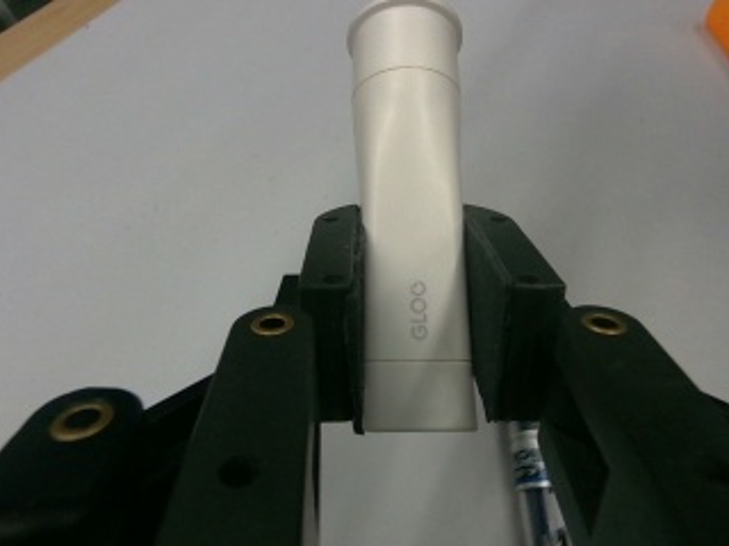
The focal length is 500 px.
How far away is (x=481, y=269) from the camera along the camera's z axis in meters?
0.09

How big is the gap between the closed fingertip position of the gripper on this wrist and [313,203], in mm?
111

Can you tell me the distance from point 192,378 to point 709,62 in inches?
10.97

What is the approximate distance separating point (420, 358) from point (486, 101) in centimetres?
18.7

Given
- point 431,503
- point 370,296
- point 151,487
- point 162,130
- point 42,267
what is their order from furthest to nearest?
point 162,130, point 42,267, point 431,503, point 370,296, point 151,487

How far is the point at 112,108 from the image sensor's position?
0.884 ft

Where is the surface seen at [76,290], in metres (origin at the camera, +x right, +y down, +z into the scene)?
(-0.114, 0.007, 0.198)

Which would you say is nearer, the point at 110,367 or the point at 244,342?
the point at 244,342

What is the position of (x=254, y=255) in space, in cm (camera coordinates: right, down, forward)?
(-4.4, -0.7, 19.9)

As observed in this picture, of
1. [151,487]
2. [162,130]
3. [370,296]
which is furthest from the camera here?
[162,130]

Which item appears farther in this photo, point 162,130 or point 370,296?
point 162,130

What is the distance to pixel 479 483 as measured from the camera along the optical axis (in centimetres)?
14.0

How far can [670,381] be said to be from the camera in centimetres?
6.3

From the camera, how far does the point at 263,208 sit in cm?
21.3

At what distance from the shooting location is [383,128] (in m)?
0.09

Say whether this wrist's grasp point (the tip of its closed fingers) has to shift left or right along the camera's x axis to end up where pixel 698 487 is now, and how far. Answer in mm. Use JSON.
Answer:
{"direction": "right", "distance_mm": 21}

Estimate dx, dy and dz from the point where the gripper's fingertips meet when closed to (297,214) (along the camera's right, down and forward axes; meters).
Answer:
(-0.041, -0.027, 0.098)

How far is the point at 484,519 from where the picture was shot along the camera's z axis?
0.441ft

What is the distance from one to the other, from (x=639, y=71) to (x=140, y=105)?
0.26 m

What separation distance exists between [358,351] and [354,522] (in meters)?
0.08

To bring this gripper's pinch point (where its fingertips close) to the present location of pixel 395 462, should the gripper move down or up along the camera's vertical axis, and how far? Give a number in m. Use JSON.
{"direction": "down", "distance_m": 0.054}

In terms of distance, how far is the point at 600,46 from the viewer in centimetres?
25.7

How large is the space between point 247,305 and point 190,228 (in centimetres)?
5.1

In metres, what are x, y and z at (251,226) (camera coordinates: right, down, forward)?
(-0.047, -0.020, 0.208)

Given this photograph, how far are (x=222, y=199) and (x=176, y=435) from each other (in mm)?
162

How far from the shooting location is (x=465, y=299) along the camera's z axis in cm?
9.4

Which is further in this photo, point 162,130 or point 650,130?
point 162,130
